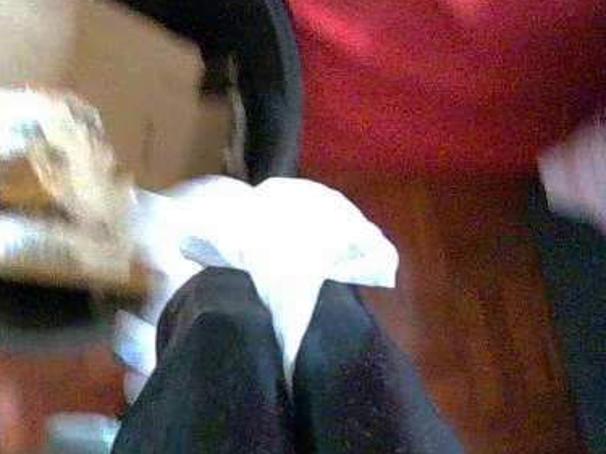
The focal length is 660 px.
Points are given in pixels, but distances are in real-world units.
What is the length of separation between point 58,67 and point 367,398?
43.4cm

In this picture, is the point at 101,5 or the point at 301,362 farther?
the point at 101,5

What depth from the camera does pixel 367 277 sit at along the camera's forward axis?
0.087 meters

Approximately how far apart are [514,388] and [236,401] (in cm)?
64.3

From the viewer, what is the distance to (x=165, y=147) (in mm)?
448

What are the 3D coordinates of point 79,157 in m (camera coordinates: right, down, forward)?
(-0.155, -0.048, 0.441)

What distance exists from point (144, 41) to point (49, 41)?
0.064m

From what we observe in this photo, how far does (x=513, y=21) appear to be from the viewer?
36.6 centimetres

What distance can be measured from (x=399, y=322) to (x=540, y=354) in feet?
0.453

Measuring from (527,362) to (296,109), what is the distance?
1.257 ft

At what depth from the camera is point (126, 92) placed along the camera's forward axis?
0.445 meters

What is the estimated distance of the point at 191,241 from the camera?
0.291 ft

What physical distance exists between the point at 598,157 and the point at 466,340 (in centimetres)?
27.9

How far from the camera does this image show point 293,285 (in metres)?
0.076

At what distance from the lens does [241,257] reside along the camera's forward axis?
8.2 centimetres

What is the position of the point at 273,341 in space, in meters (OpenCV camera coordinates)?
(-0.003, 0.012, 0.067)

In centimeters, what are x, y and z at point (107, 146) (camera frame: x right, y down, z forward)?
(-13.6, -5.6, 44.5)

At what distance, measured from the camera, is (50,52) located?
1.424ft

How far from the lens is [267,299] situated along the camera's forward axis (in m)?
0.074
